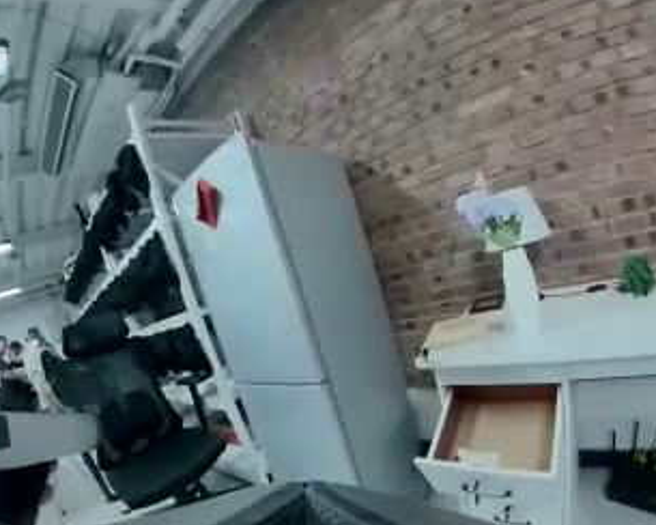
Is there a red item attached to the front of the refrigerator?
Yes, there is.
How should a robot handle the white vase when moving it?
It should grip the body of the vase gently and keep it upright so that the flowers do not spill out.
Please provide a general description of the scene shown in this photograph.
The photograph shows a tilted view of an indoor space with a brick wall and exposed ceiling fixtures. A tall, pale refrigerator stands near a rack of dark items and a black office chair. To the right is a white piece of furniture with an open drawer and a white vase of flowers on top.
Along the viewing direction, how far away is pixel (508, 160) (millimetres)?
~1008 mm.
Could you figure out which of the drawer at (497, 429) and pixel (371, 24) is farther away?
Pixel (371, 24).
